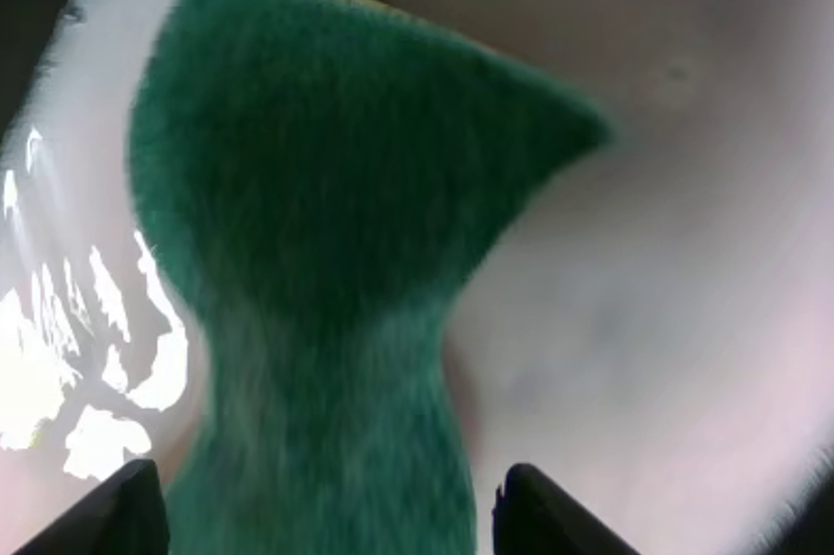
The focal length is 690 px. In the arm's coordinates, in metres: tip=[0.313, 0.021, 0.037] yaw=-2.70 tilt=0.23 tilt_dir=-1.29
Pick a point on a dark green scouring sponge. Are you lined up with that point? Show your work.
Dark green scouring sponge: at (309, 517)
Where the gripper would land: (320, 441)
Offset right in the image ≈ -0.002 m
Offset up in the image ≈ -0.013 m
Image right, in the arm's axes = (cos(yaw), sin(yaw)) = (cos(-2.70), sin(-2.70)) = (-0.904, -0.427)
Image up, in the arm's axes = (-sin(yaw), cos(yaw)) = (0.427, -0.904)
Move = offset right × image right + offset up × image up = -0.002 × (-0.904, -0.427) + (-0.013) × (0.427, -0.904) = (-0.004, 0.013) m
Goal = tip + move = (0.313, 0.021) + (-0.004, 0.013) = (0.309, 0.034) m
Distance to move = √((-0.004)² + 0.013²) = 0.014 m
Lined up (within 0.02 m)? 0.014 < 0.02, so yes
